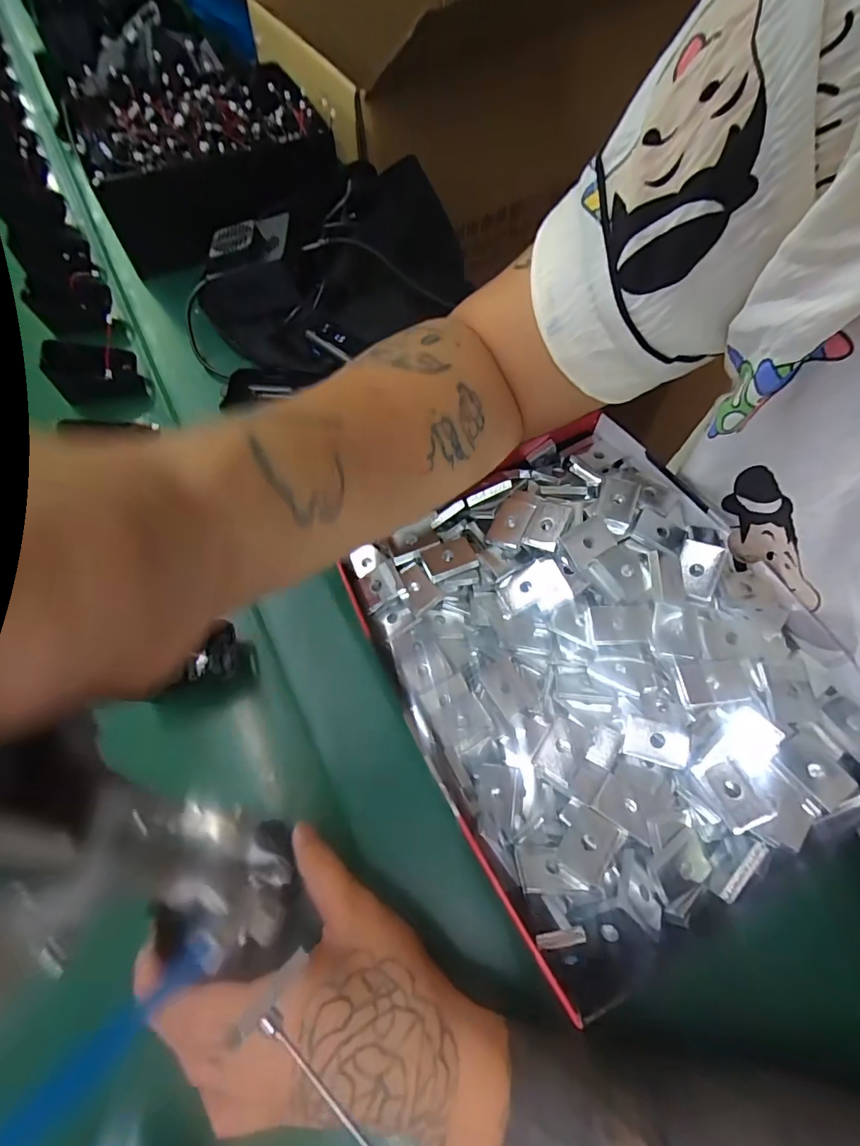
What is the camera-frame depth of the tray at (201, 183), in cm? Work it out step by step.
Opposite edges: (100, 204), (308, 100)
Actual span across the view: about 24.9 cm
Apparent span = sqrt((308 - 100)^2 + (204 - 100)^2) = 233 px
Focal length: about 490 px
Distance = focal length * actual span / apparent span = 490 * 24.9 / 233 = 52.4 cm
